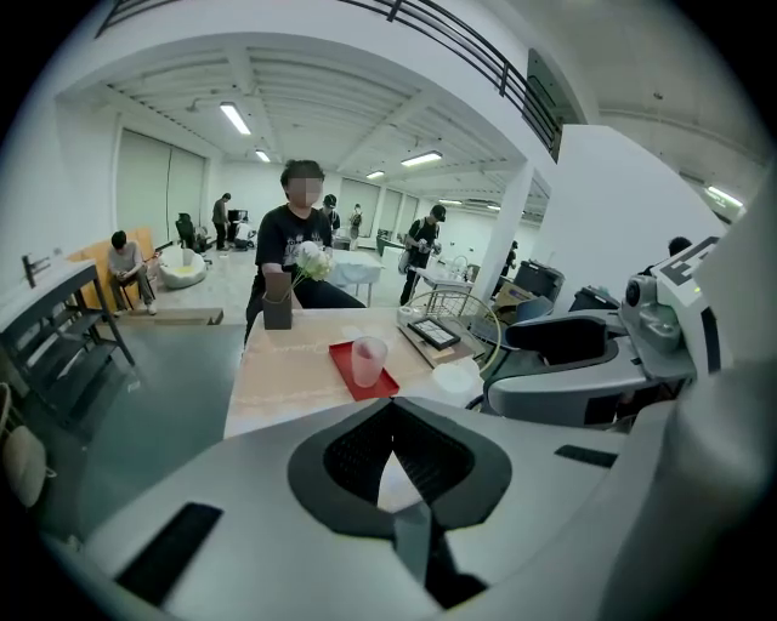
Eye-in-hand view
the cup at (368, 352) real width = 64 mm.
depth to the cup at (368, 352) = 387 mm.
the cup at (368, 352) estimated length = 108 mm.
